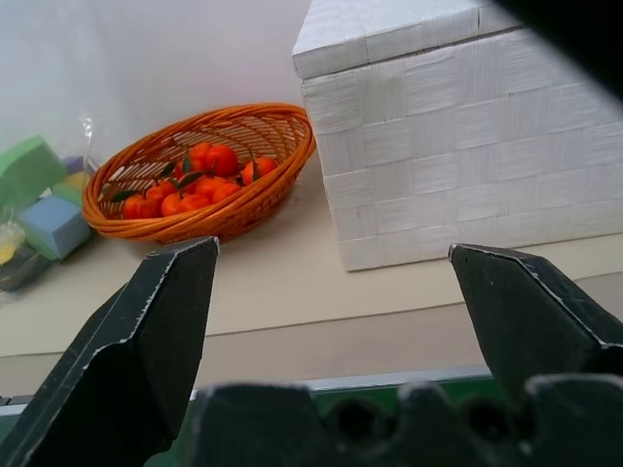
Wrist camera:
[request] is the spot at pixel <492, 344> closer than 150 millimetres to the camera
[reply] yes
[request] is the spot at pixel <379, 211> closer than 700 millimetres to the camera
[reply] yes
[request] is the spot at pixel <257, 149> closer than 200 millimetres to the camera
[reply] no
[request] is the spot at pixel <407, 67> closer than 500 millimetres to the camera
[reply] yes
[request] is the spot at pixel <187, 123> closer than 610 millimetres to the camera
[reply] yes
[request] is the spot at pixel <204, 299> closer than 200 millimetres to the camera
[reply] yes
